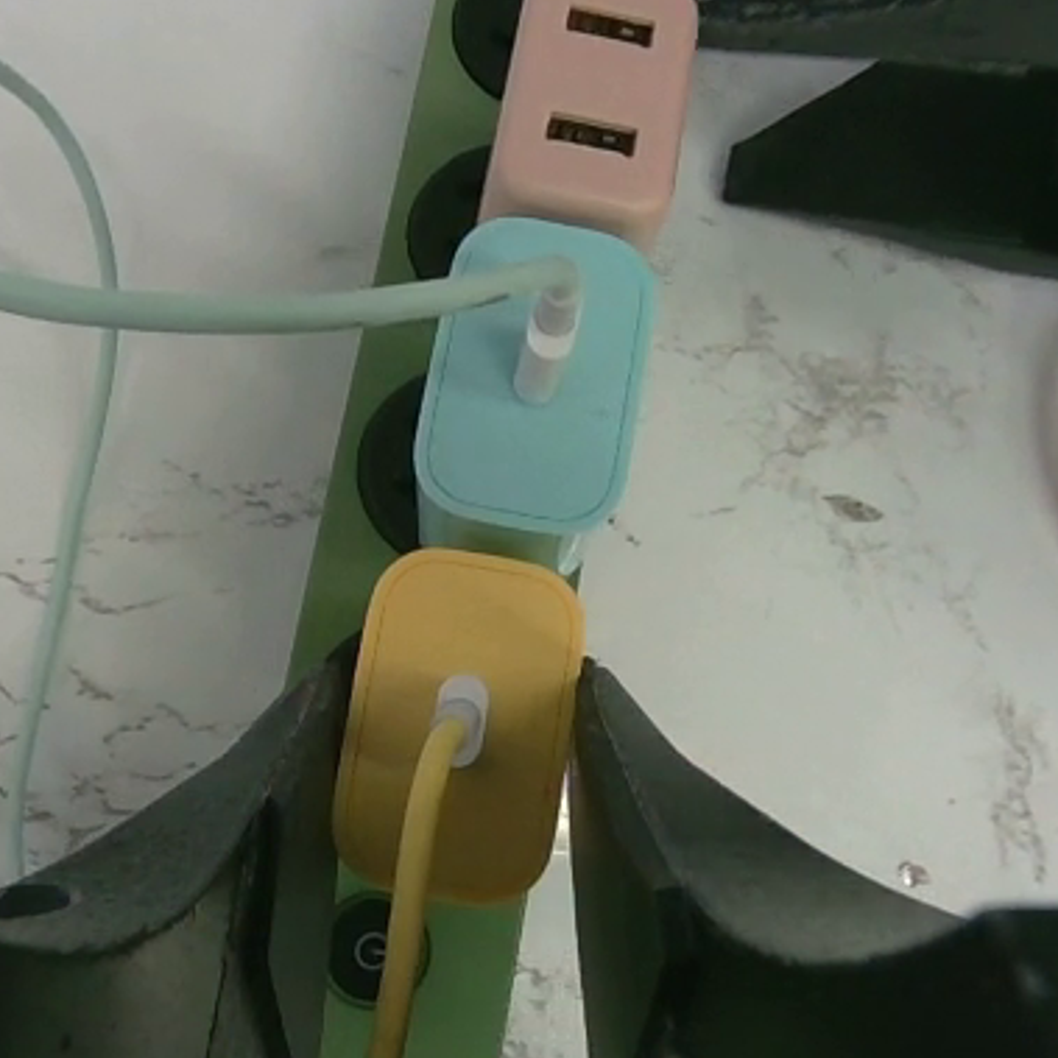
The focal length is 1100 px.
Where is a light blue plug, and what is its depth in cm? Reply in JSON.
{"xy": [537, 386], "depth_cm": 13.7}
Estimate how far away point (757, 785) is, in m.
0.230
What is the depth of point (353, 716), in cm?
13.4
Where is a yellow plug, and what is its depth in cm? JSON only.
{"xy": [459, 651], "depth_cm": 13.5}
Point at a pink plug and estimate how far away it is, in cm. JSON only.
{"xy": [587, 93], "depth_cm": 15.1}
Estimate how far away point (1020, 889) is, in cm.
23.6
